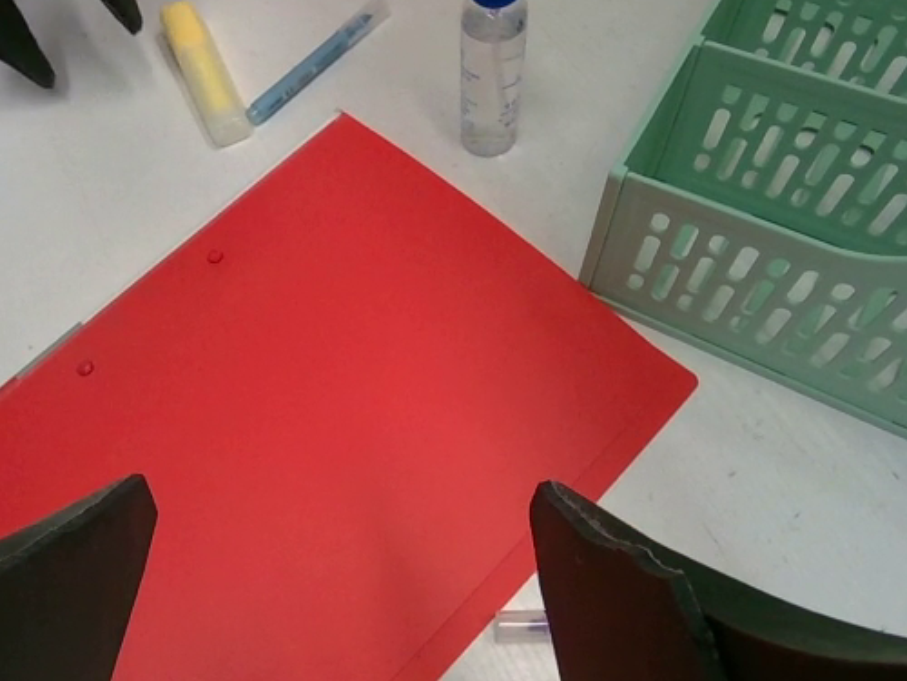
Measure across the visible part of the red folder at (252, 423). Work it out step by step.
Actual span ≈ 24.2 cm
Edges: (136, 284), (451, 662)
Span in pixels = √((451 − 136)² + (662 − 284)²) = 492 px
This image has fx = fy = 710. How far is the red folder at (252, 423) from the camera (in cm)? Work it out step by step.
Distance = focal length × actual span / span in pixels = 710 × 24.2 / 492 = 34.9 cm
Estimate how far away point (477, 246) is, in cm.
36.2
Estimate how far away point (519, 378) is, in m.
0.34
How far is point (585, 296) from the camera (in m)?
0.35
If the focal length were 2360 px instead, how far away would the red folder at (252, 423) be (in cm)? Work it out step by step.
Distance = focal length × actual span / span in pixels = 2360 × 24.2 / 492 = 116.1 cm
